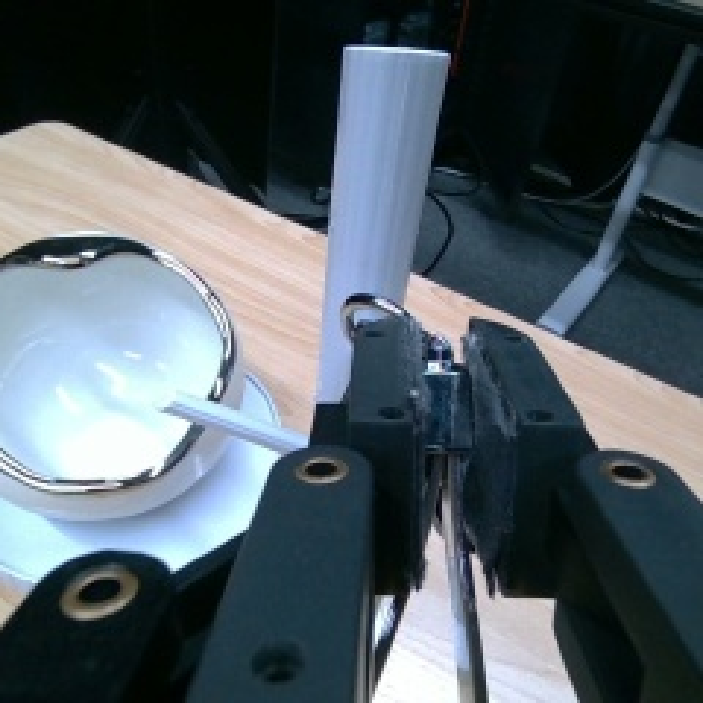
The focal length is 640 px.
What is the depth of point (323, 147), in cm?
161.2
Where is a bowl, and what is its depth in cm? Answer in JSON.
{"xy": [86, 329], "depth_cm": 32.8}
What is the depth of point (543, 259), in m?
1.706
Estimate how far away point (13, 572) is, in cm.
28.6
